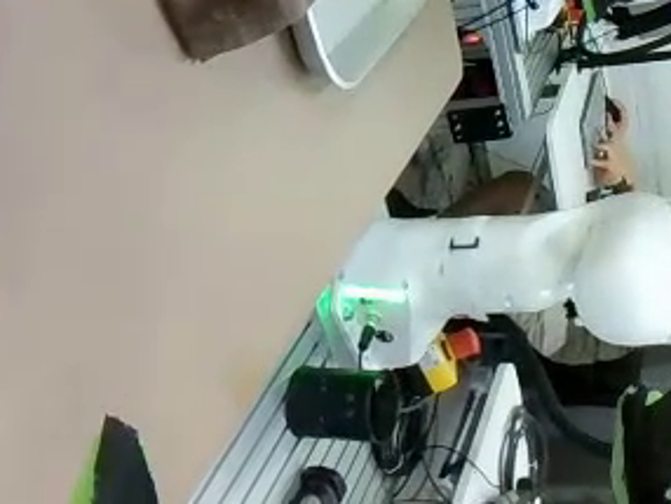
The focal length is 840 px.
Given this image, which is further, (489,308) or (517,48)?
(517,48)

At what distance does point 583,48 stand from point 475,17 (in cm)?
61.8

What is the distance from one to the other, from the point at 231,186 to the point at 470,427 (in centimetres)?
80.7

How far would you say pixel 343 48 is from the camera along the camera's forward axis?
0.710 metres

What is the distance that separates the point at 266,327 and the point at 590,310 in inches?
17.49

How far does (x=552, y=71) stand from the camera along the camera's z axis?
2.374 meters

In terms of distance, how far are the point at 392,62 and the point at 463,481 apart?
64.4 cm

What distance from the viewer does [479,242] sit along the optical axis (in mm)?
959

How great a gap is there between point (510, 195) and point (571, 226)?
6.391ft

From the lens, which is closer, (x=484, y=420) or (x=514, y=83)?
(x=484, y=420)

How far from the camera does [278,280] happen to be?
61.6cm

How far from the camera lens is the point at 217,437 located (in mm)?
537

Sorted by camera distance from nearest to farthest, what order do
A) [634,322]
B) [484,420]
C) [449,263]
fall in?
1. [634,322]
2. [449,263]
3. [484,420]

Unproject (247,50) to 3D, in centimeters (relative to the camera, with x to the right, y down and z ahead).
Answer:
(-6.3, -14.1, 58.1)

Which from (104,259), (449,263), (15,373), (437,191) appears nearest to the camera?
(15,373)

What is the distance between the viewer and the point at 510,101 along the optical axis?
6.904 ft

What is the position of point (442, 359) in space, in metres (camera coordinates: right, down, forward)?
(0.147, 0.150, 1.161)

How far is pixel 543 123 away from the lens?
2.179 m

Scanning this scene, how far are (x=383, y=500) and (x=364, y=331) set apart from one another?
0.949ft

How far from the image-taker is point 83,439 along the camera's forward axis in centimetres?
42.5

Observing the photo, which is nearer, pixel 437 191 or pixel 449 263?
pixel 449 263

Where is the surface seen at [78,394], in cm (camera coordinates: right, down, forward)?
(-13.4, 7.4, 42.3)

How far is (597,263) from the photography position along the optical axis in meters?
0.895
